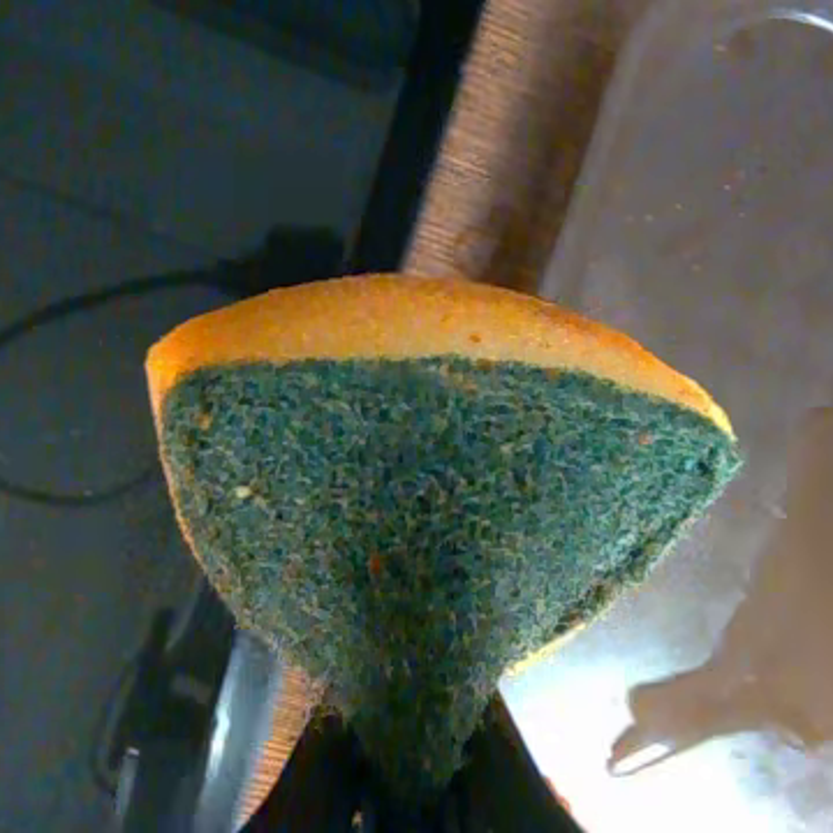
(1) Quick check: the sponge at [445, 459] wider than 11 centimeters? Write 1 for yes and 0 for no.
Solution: 0
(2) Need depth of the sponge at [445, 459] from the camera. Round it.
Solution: 7 centimeters
